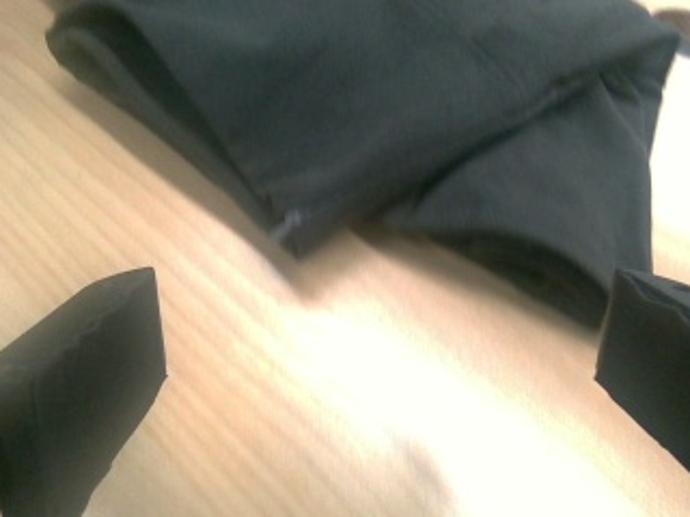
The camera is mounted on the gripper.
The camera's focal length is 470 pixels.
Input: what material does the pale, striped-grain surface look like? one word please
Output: wood
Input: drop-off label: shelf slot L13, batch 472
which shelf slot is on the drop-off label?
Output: slot L13
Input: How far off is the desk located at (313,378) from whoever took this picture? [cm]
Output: ~17 cm
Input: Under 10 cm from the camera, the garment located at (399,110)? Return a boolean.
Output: false
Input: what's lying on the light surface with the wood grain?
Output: a dark piece of fabric
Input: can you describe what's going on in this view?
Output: a dark, folded piece of fabric is lying on a light wood-grain surface. two dark gripper fingers reach in from the left and right edges, and there's a bright patch of glare near the bottom.
